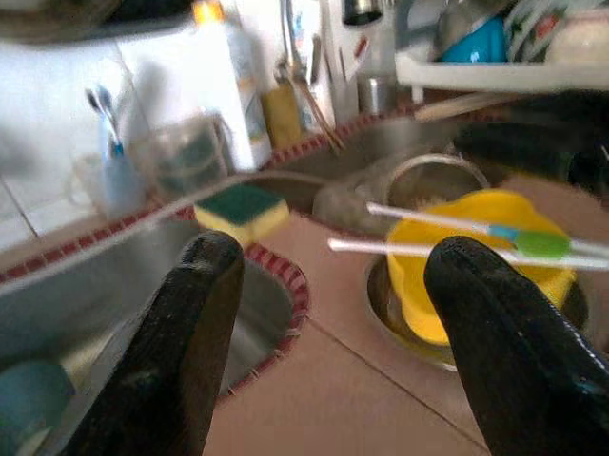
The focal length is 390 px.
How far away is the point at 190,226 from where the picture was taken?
1.594 ft

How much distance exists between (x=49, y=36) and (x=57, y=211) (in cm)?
21.4

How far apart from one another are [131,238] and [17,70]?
232 millimetres

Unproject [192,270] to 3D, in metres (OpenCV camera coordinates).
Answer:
(-0.024, 0.009, 0.079)

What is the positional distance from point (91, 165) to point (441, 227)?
0.42 meters

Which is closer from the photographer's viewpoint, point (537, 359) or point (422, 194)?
point (537, 359)

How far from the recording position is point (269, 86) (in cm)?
66.8

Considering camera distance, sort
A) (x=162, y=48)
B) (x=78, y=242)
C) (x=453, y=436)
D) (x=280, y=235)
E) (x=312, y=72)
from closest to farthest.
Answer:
(x=453, y=436) → (x=280, y=235) → (x=78, y=242) → (x=162, y=48) → (x=312, y=72)

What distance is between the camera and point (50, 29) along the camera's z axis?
0.41m

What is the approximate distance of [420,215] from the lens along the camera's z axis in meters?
0.27

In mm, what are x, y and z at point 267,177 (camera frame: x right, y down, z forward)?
(-58, -74, 582)

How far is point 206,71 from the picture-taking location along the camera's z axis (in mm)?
515

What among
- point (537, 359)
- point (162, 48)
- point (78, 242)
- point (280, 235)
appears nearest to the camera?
point (537, 359)

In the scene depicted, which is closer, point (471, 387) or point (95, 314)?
point (471, 387)

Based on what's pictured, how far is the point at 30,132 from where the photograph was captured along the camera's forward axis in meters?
0.47

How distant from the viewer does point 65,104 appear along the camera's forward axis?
47.9 centimetres

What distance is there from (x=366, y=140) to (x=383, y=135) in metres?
0.04

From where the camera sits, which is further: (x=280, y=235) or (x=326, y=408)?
(x=280, y=235)

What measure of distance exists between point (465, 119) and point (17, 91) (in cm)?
66.4

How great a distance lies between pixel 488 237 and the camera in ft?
0.79

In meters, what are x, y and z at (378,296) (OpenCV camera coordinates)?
(0.050, 0.049, 0.263)

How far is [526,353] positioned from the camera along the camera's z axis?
0.06 m

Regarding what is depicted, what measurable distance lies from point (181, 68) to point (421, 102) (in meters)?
0.47
